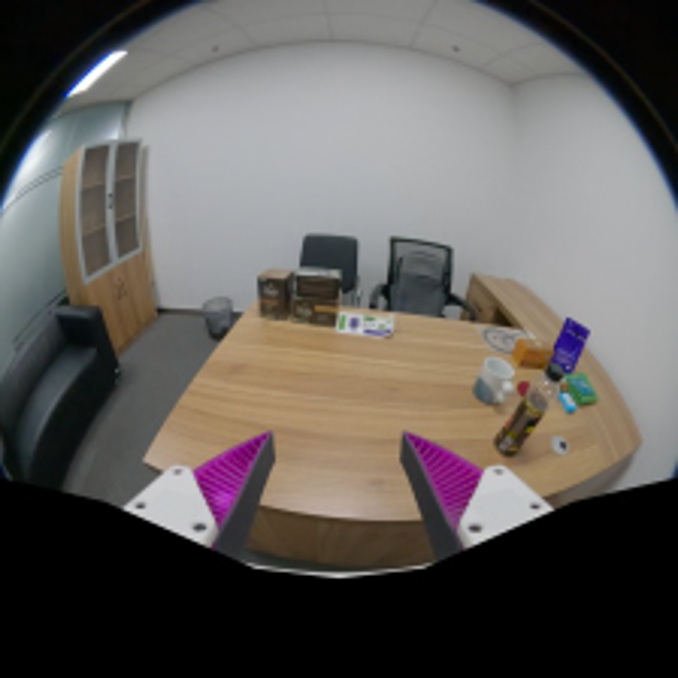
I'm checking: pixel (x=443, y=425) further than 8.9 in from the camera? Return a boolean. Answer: true
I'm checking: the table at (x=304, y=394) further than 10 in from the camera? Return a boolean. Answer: true
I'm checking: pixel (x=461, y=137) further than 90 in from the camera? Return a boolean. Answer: false
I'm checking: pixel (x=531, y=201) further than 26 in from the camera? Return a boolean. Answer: true
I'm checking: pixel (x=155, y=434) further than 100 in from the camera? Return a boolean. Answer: false
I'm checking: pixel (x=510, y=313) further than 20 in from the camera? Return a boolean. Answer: true
